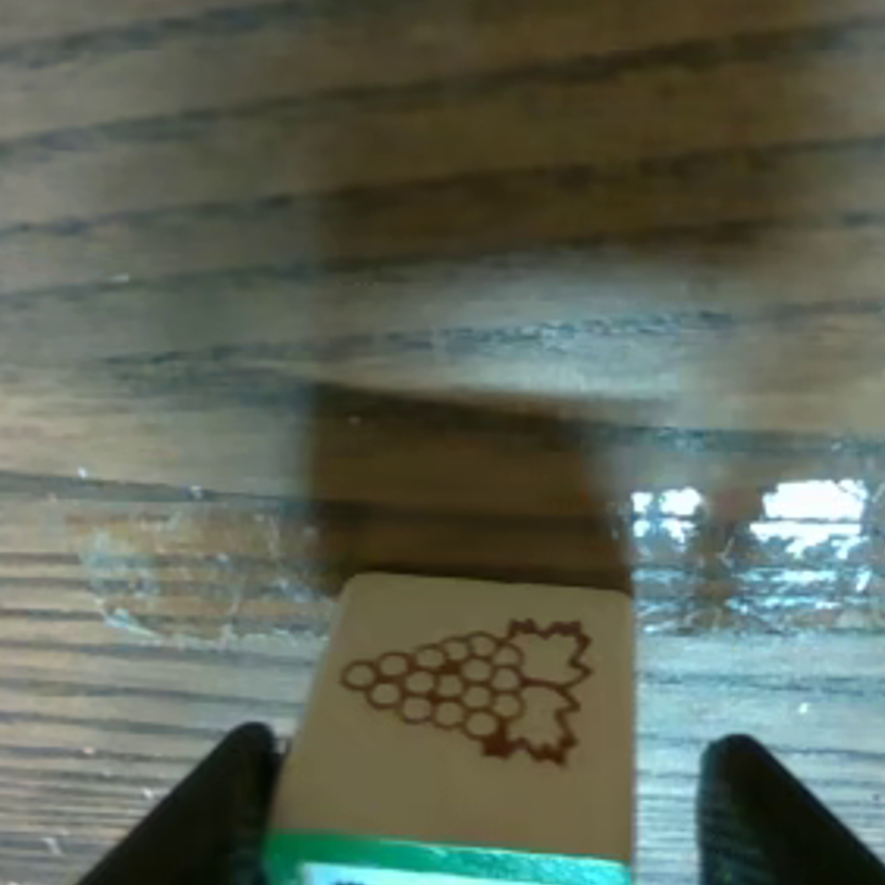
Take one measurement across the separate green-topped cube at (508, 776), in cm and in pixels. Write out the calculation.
Actual size ~ 2.8 cm
Edge pixels: (284, 776), (632, 776)
Apparent size = 632 - 284 = 348 px
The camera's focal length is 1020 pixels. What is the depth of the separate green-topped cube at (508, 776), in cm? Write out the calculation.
Depth = focal length * actual size / apparent size = 1020 * 2.8 / 348 = 8.2 cm
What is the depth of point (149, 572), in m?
0.109
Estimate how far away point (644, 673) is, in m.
0.110
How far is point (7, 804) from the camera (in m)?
0.132
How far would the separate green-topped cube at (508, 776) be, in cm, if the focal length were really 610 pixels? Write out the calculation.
Depth = focal length * actual size / apparent size = 610 * 2.8 / 348 = 4.9 cm
